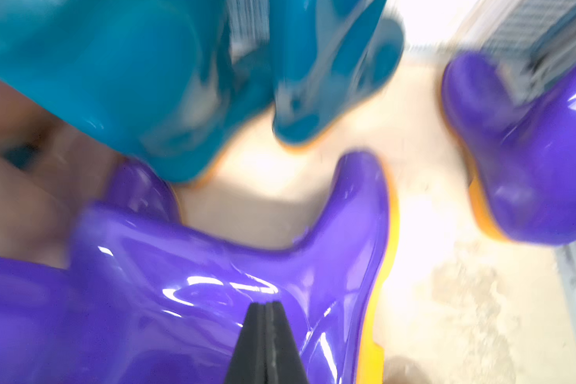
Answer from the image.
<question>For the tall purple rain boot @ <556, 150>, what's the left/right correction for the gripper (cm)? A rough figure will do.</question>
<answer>Right: 25 cm.</answer>
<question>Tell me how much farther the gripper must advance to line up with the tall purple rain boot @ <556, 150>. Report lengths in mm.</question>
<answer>147 mm.</answer>
